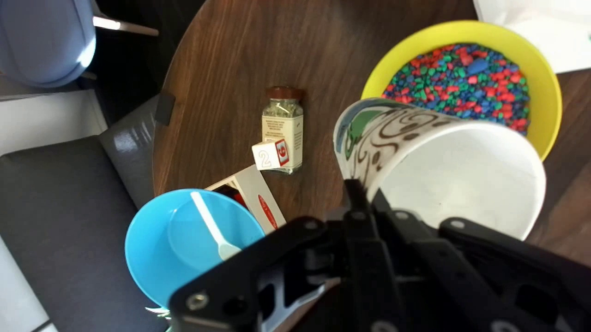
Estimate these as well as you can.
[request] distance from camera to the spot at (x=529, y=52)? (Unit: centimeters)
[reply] 29.5
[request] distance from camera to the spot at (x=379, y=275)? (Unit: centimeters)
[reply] 8.8
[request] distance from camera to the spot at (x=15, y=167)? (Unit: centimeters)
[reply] 120.6
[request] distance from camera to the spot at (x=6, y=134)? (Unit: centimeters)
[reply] 144.0
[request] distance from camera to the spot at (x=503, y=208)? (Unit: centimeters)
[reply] 18.3
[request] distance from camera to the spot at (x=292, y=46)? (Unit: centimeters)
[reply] 42.3
